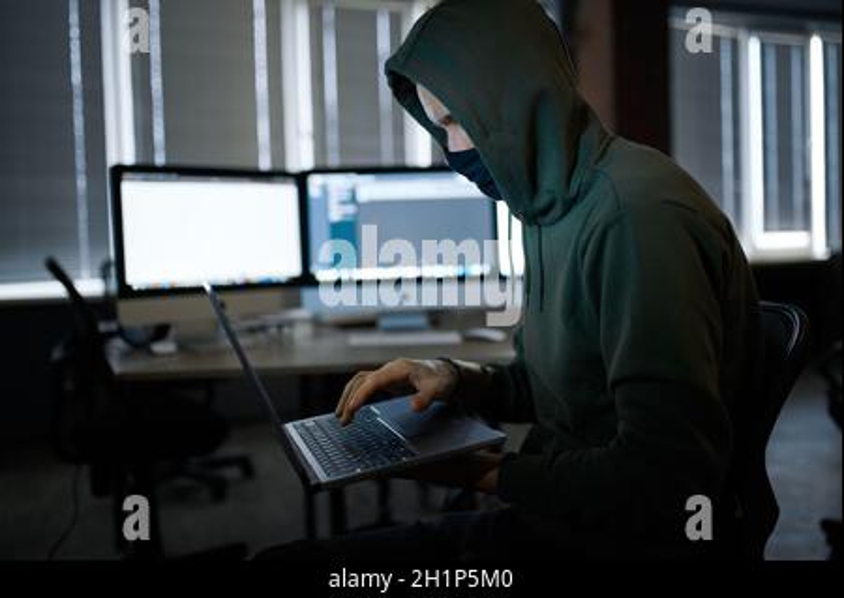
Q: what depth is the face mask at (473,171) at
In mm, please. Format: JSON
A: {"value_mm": 1445}
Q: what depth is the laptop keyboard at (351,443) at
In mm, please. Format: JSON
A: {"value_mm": 1281}
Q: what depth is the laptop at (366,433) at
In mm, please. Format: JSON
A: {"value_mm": 1306}
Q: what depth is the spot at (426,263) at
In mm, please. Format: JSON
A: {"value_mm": 1990}
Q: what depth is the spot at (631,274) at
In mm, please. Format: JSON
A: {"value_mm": 1125}
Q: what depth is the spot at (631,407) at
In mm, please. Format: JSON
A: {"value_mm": 1124}
